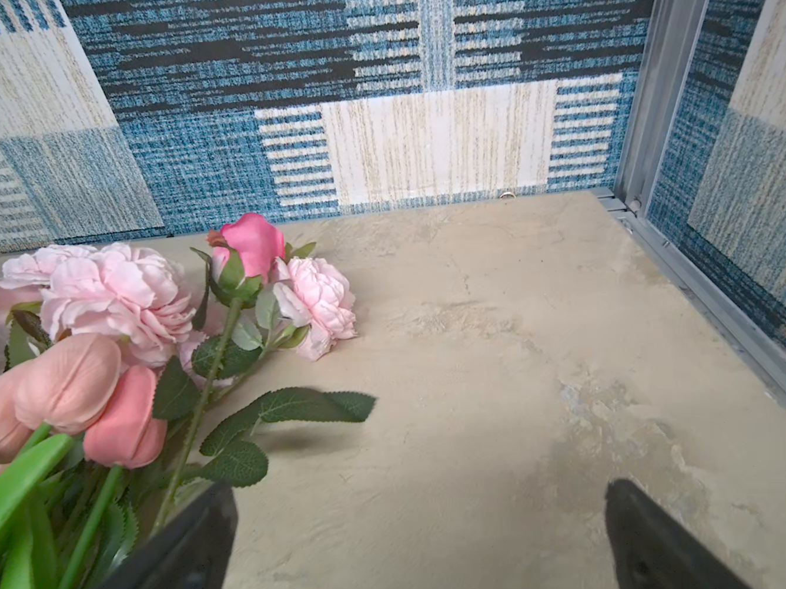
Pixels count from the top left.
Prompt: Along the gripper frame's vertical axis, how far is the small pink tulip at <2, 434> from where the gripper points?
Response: 5.0 centimetres down

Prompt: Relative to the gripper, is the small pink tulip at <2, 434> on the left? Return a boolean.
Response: true

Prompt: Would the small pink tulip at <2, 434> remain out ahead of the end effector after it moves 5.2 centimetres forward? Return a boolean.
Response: true

